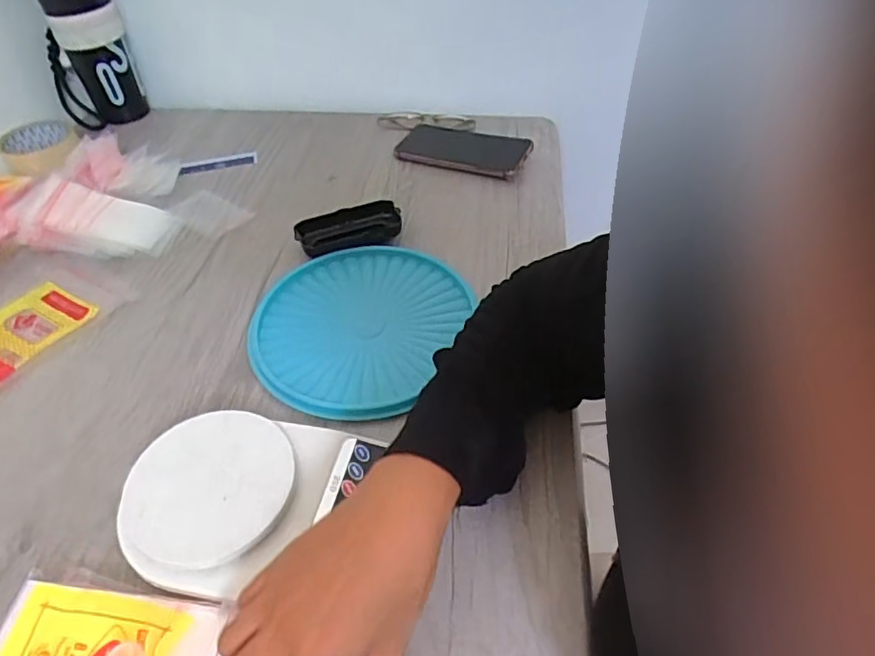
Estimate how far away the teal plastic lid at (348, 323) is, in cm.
53.6
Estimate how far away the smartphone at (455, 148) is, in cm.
73.7
